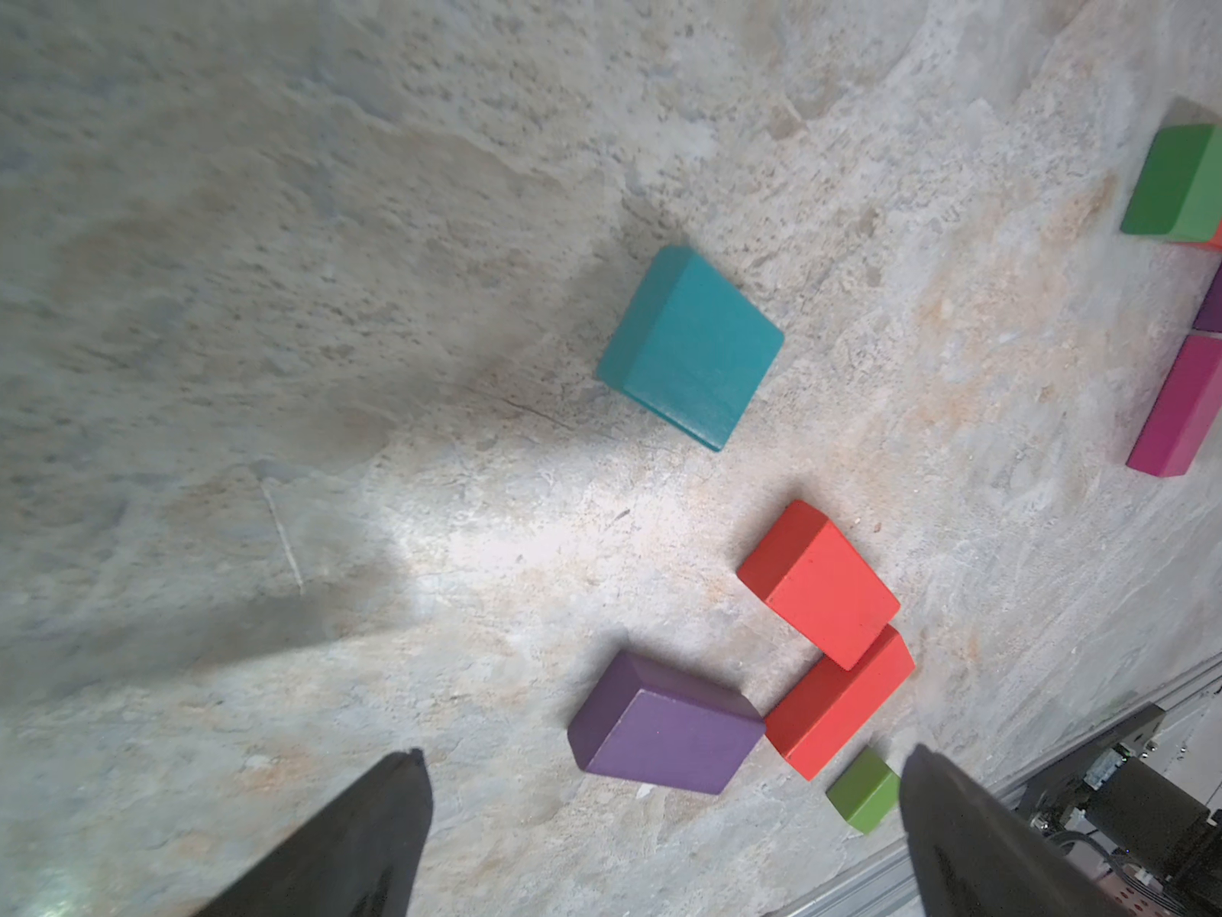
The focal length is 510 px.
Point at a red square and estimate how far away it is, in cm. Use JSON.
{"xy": [802, 571], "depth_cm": 14.6}
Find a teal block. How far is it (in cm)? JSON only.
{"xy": [695, 345], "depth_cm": 10.3}
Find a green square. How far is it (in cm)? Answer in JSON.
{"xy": [1199, 154], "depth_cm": 15.9}
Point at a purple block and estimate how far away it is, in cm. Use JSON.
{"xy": [659, 727], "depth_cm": 14.3}
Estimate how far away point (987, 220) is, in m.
0.148
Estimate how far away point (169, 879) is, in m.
0.109
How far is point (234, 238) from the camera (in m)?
0.078
